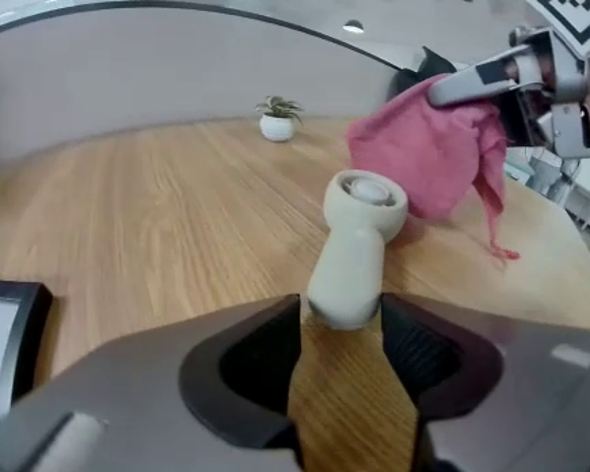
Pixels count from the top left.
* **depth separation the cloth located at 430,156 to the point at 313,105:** 406 millimetres
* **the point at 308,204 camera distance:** 213 millimetres
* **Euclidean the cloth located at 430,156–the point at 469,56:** 6124 millimetres
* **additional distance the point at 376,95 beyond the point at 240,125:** 261 millimetres
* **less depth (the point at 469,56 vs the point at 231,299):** the point at 231,299
